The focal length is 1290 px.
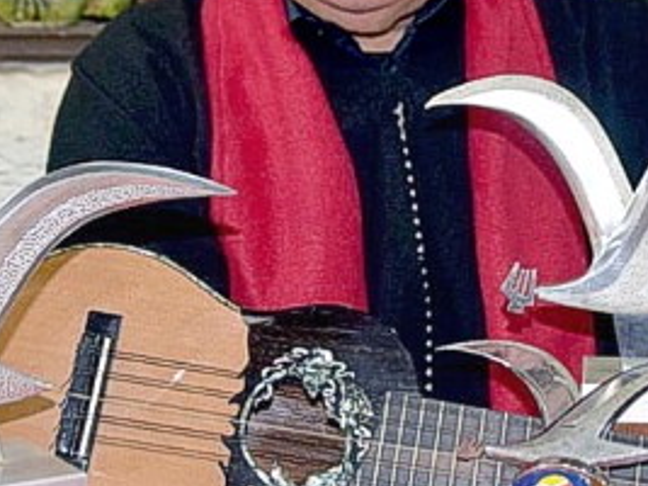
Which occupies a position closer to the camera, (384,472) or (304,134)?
(384,472)

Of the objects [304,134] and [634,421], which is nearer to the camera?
[634,421]

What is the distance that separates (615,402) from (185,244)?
48 centimetres

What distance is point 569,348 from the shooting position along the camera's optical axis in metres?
1.17

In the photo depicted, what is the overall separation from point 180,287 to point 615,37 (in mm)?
583

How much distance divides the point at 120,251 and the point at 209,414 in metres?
0.13

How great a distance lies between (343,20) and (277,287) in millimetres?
281

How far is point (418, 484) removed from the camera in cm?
90

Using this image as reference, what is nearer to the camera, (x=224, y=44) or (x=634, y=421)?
(x=634, y=421)

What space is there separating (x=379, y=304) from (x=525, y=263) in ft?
0.48

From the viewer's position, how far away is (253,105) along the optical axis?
48.6 inches

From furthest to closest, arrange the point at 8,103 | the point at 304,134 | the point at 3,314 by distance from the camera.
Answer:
1. the point at 8,103
2. the point at 304,134
3. the point at 3,314

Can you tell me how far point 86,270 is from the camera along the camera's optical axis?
95 cm

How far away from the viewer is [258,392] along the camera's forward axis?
93cm

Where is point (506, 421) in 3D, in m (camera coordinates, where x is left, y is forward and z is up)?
(-0.13, 0.90, -0.12)

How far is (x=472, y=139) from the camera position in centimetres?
122

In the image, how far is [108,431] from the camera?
3.05ft

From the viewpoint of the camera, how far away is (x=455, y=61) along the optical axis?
1280mm

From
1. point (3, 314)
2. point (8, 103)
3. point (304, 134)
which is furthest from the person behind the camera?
point (8, 103)

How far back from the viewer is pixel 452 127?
49.2 inches

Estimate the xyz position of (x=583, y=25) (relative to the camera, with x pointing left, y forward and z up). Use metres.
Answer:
(-0.27, 1.31, 0.22)

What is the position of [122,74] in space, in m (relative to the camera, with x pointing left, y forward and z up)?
(0.19, 1.25, 0.16)

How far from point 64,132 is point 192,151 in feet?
0.40
